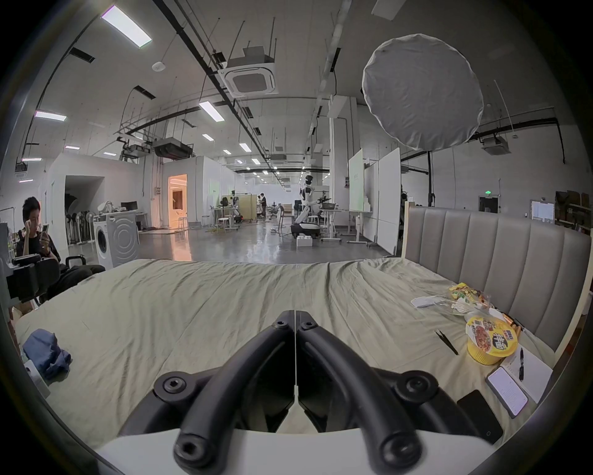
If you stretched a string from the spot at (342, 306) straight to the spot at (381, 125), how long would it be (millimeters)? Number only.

1165

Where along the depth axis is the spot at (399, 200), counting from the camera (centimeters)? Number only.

233.3

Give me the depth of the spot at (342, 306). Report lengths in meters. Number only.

0.557

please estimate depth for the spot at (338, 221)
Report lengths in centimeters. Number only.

563.0

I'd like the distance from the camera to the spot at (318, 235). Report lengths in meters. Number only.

4.146

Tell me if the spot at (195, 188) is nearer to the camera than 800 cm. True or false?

true

